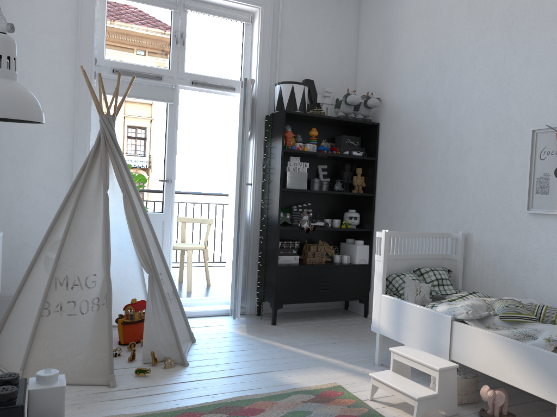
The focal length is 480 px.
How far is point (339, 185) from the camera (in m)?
4.07
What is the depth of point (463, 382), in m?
2.46
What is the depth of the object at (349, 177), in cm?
422.8
